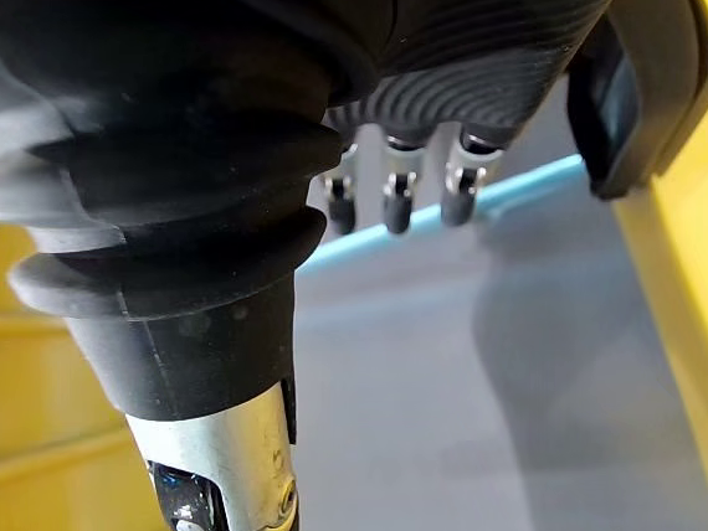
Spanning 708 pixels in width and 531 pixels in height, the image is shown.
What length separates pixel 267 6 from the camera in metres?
0.063

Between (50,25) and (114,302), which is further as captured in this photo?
(114,302)

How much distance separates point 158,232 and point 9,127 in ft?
0.119

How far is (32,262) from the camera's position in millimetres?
88

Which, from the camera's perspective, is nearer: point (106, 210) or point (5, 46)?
point (5, 46)

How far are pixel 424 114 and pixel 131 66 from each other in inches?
3.34

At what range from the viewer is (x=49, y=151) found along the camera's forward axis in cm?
6.8

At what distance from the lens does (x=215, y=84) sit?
0.090 m

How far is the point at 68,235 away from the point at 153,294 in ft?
0.078

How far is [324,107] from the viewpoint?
0.088 meters

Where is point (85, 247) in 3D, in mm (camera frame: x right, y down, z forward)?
(-59, -4, 81)

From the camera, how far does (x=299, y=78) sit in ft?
0.251

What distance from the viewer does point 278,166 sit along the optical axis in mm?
78

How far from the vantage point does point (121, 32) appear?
6.9 cm

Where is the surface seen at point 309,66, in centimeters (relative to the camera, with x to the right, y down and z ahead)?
(-0.9, -3.9, 7.5)

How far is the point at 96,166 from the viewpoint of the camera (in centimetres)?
8.0

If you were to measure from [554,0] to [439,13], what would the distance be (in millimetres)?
33

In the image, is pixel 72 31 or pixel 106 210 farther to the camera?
pixel 106 210

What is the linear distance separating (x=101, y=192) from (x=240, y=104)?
0.120 ft

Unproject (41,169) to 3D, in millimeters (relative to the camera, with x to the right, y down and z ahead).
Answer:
(-57, -17, 67)
